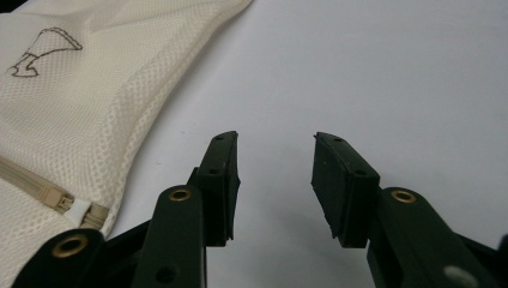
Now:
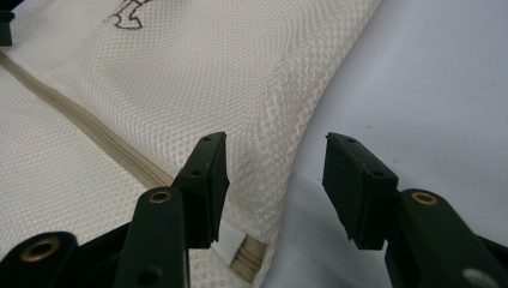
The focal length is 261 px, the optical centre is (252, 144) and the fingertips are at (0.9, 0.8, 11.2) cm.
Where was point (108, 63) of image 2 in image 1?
[3, 104]
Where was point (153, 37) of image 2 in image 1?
[49, 82]
